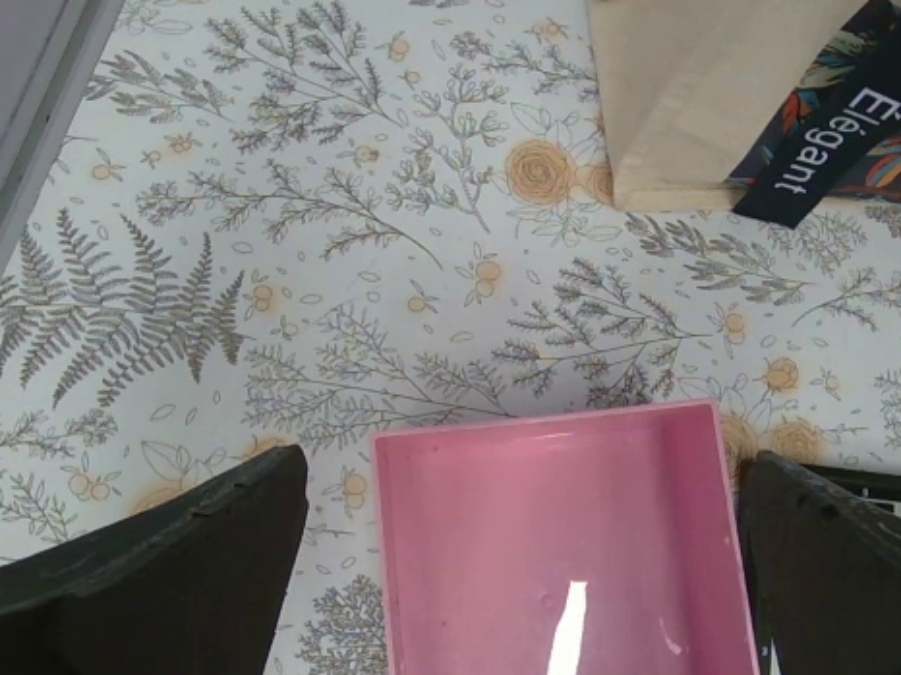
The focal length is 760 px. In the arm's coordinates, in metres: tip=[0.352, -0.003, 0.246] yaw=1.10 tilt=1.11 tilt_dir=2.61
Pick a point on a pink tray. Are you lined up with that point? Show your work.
Pink tray: pixel (577, 674)
Where the gripper would land, going straight down: (460, 521)
Offset right in the image ≈ 0.060 m
Offset up in the image ≈ -0.071 m
Image right, in the arm's axes = (cos(yaw), sin(yaw)) = (cos(1.10), sin(1.10)) = (0.454, 0.891)
Image up, in the arm's axes = (-sin(yaw), cos(yaw)) = (-0.891, 0.454)
Move = offset right * image right + offset up * image up = 0.060 * (0.454, 0.891) + (-0.071) * (-0.891, 0.454) = (0.091, 0.021) m
Target = tip + move = (0.352, -0.003) + (0.091, 0.021) = (0.443, 0.018) m
Distance to move = sqrt(0.091^2 + 0.021^2) = 0.093 m
Lined up (within 0.02 m)? 0.093 >= 0.02, so no
